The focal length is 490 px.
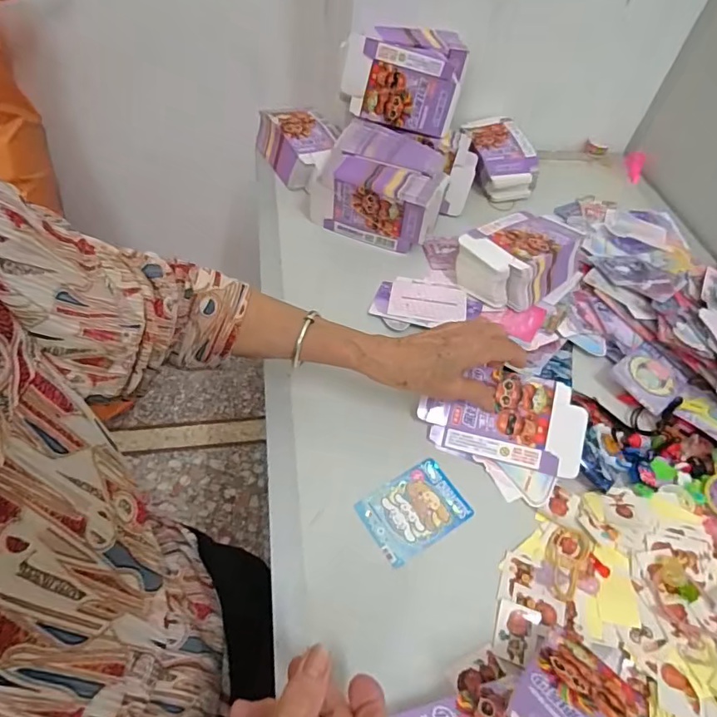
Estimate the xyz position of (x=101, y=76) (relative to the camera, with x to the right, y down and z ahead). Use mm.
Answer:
(-451, -497, 864)

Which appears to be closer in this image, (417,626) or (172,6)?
(417,626)

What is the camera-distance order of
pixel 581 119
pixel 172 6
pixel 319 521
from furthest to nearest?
1. pixel 172 6
2. pixel 581 119
3. pixel 319 521

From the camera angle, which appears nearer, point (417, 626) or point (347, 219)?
point (417, 626)

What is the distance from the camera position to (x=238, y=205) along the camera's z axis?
1.015 metres

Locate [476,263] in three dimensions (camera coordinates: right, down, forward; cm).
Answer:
(13.4, -10.9, 56.1)

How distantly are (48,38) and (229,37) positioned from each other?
0.290m

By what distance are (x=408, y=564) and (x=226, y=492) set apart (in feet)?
2.470

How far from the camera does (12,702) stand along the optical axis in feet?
0.692

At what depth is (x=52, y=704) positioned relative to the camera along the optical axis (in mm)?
229

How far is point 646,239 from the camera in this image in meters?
0.698

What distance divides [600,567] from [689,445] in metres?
0.168

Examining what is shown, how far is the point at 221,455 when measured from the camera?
1116mm

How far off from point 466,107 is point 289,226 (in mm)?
393

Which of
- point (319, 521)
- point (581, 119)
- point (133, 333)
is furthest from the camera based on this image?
point (581, 119)

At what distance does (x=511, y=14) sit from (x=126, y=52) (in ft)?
2.145

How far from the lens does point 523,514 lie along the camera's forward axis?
0.429 m

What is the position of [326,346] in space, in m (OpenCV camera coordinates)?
(-0.027, -0.010, 0.412)

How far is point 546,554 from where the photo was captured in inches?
16.11

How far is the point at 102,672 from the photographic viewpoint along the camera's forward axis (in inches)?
9.95

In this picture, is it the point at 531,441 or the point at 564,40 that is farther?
the point at 564,40

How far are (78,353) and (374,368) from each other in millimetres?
222

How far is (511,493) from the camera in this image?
1.438 ft
